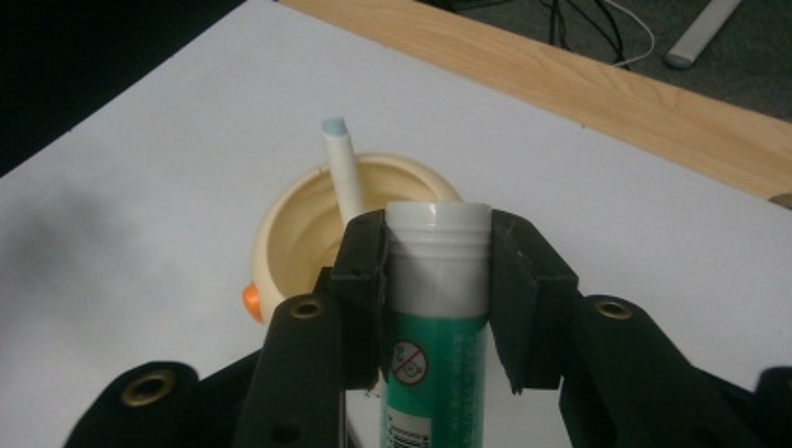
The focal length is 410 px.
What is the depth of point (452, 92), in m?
0.345
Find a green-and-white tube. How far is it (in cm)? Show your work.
Location: (438, 260)
Endpoints: (394, 324), (484, 325)
Apparent span = √((484 − 394)² + (325 − 324)²) = 90 px
True span ≈ 2.0 cm
Distance from the camera = focal length × true span / apparent span = 410 × 2.0 / 90 = 9.1 cm
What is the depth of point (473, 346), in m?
0.089
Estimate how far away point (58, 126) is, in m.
0.472
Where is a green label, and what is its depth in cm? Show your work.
Location: (432, 404)
Endpoints: (389, 380), (483, 384)
Apparent span = √((483 − 389)² + (384 − 380)²) = 94 px
True span ≈ 2.1 cm
Distance from the camera = focal length × true span / apparent span = 410 × 2.1 / 94 = 9.2 cm
